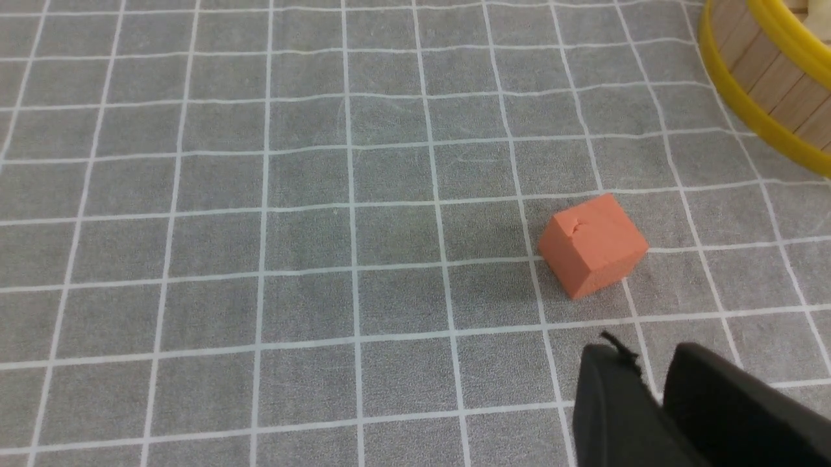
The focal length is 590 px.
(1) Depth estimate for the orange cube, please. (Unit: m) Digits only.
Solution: 0.286
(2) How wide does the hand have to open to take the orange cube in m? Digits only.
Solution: 0.046
